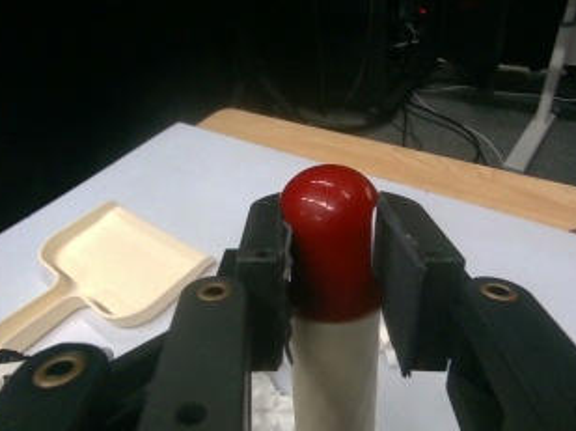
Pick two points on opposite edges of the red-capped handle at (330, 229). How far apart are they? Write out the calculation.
Actual size: about 3.8 cm
Edges: (329, 165), (332, 321)
Size in pixels = sqrt((332 - 329)^2 + (321 - 165)^2) = 156 px
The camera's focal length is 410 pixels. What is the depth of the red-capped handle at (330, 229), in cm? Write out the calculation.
Distance = focal length * actual size / size in pixels = 410 * 3.8 / 156 = 10.0 cm
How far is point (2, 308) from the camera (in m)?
0.38
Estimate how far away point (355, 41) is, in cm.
150.9
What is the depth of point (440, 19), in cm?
187.8
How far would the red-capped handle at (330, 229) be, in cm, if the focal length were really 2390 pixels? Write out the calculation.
Distance = focal length * actual size / size in pixels = 2390 * 3.8 / 156 = 58.2 cm
